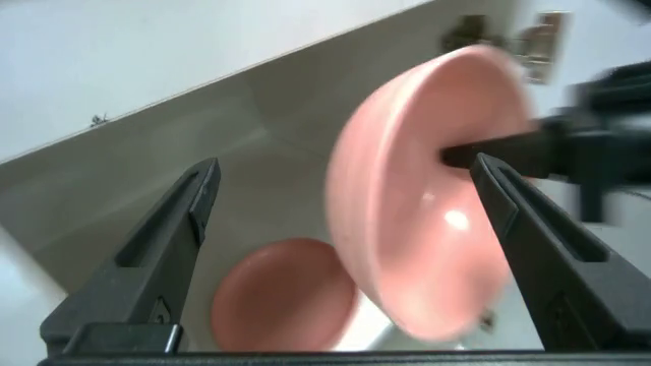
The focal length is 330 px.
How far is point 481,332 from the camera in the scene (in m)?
0.553

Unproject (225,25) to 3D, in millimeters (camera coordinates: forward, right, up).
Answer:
(131, -40, 65)

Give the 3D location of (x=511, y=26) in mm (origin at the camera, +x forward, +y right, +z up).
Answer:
(315, 177, 154)

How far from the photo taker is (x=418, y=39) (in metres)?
0.381

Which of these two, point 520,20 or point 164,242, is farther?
point 520,20

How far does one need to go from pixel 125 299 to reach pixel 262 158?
2.020 ft

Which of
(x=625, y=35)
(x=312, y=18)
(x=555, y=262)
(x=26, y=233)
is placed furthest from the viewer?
(x=26, y=233)

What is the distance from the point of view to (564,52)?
30.1cm

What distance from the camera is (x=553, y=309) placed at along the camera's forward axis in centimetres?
8.4

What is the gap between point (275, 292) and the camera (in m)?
0.385

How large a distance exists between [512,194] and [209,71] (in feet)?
0.398

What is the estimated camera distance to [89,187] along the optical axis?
556 millimetres

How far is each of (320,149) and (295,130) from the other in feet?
0.236

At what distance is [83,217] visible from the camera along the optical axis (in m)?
0.571

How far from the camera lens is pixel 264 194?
572 millimetres

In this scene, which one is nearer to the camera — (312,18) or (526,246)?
(526,246)

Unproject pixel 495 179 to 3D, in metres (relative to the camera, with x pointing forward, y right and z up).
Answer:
(0.116, 0.059, 0.003)

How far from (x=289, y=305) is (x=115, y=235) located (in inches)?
13.68

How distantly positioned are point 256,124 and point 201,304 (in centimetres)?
41.9

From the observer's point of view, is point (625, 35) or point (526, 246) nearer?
point (526, 246)

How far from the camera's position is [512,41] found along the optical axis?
0.319 m

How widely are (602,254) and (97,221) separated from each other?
67.1cm

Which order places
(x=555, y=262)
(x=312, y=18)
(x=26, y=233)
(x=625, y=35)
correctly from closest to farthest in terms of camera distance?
1. (x=555, y=262)
2. (x=312, y=18)
3. (x=625, y=35)
4. (x=26, y=233)
